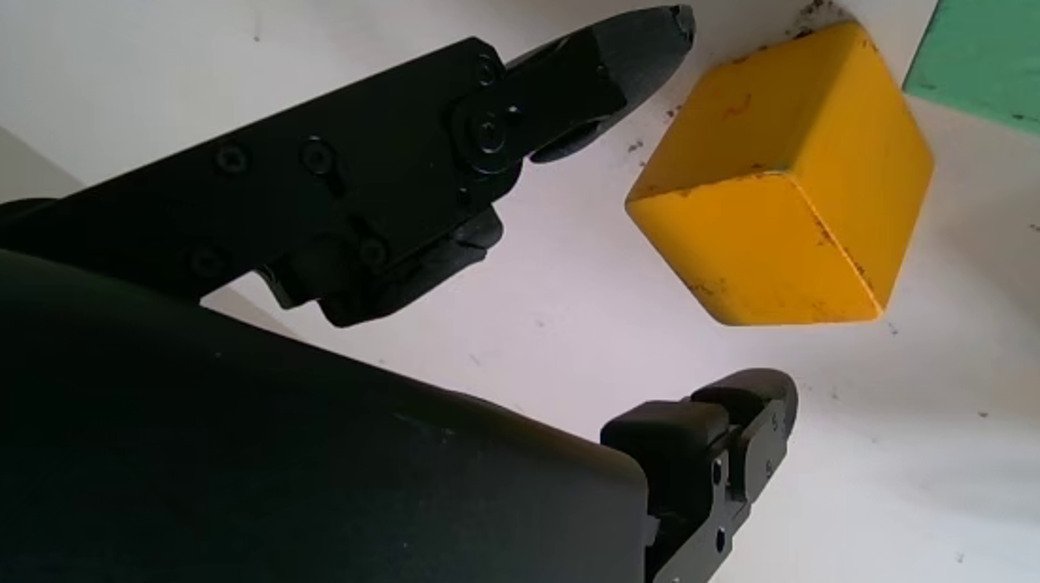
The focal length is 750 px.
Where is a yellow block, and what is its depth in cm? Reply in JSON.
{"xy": [778, 197], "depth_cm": 14.9}
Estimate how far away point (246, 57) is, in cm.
32.2
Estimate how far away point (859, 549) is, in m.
0.371
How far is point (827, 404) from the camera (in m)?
0.291
